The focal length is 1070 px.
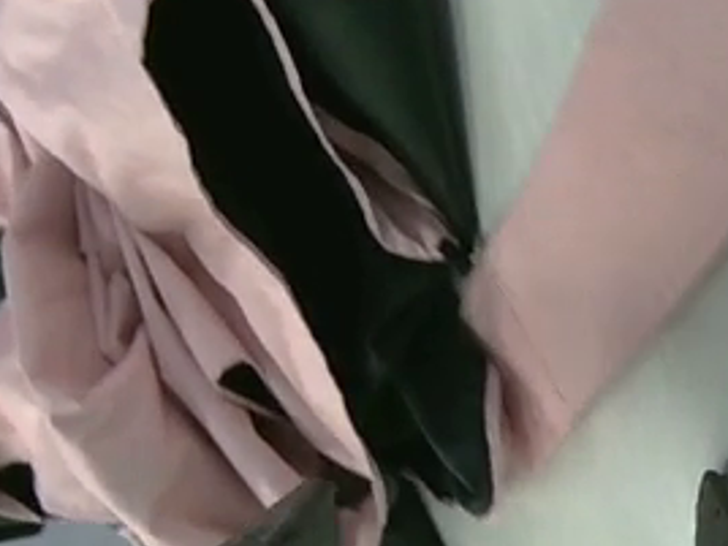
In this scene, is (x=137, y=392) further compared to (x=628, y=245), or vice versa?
(x=137, y=392)

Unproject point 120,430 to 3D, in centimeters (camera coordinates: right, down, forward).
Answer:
(-4.2, 2.8, 19.6)

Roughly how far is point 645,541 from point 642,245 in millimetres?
58

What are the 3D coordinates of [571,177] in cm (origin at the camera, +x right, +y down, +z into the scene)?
(2.7, -1.3, 13.9)

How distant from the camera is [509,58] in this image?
5.62 inches

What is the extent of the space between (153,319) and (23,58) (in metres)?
0.05

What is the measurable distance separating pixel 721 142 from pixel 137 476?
12.5 cm

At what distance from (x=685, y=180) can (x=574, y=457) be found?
6.8 centimetres

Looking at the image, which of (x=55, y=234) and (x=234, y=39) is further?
(x=55, y=234)

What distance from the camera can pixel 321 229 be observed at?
16.8 centimetres

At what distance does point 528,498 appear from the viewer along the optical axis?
0.20m

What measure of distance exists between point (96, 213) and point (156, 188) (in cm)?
3.0

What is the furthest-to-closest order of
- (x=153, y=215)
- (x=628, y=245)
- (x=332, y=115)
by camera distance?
(x=153, y=215) → (x=332, y=115) → (x=628, y=245)

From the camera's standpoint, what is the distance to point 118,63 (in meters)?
0.17

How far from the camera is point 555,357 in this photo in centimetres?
16.2

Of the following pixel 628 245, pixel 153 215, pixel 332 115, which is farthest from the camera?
pixel 153 215

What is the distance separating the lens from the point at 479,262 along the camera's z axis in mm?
171

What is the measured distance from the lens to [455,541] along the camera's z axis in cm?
24.1

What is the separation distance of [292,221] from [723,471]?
0.07 m

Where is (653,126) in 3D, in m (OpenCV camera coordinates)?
(0.033, -0.017, 0.121)

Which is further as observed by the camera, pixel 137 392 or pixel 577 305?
pixel 137 392

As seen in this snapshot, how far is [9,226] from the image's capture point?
0.21 m

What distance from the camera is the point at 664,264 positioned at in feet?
0.42
